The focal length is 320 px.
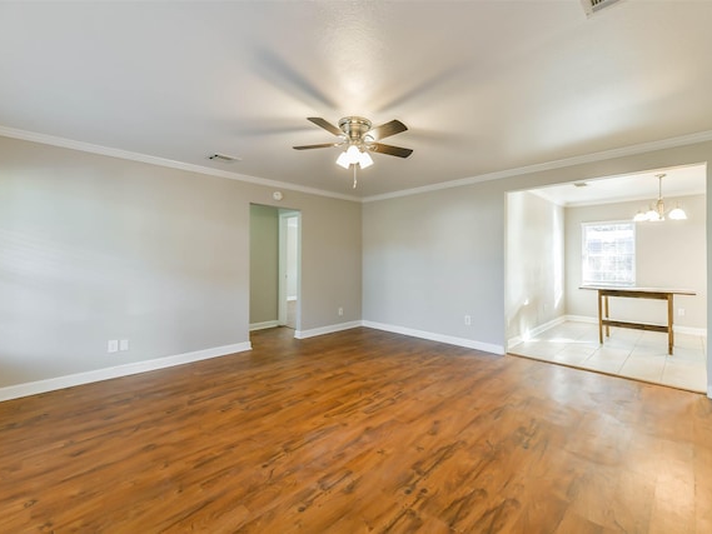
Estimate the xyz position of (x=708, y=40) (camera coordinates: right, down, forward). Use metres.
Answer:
(1.93, -1.24, 1.68)

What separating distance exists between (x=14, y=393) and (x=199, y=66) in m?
3.46

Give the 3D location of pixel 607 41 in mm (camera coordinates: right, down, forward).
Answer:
(1380, -1234, 1700)

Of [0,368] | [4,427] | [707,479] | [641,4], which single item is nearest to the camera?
[641,4]

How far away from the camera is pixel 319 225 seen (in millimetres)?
5535

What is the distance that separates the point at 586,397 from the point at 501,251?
78.8 inches

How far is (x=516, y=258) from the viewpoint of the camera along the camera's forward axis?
4.77 metres

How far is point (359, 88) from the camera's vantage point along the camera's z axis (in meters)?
2.19

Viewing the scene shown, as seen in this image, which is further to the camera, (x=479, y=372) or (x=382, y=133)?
(x=479, y=372)

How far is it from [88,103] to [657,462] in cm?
475

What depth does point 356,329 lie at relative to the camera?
5.92 m

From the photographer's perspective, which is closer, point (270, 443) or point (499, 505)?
point (499, 505)

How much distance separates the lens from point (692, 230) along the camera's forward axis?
17.6ft

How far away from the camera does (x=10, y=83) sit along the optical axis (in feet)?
7.31

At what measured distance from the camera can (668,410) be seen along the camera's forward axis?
267cm

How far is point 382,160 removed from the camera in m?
3.87

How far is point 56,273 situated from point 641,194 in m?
8.57

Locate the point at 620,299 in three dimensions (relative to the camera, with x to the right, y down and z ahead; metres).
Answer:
(5.26, 0.65, 6.16)

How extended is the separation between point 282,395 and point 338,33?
2917mm

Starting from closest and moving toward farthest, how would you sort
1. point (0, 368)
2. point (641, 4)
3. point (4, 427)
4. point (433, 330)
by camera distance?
point (641, 4) < point (4, 427) < point (0, 368) < point (433, 330)

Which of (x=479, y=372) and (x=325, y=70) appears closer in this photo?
(x=325, y=70)

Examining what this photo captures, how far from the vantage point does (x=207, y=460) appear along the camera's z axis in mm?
2091

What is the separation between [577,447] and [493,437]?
0.55 meters
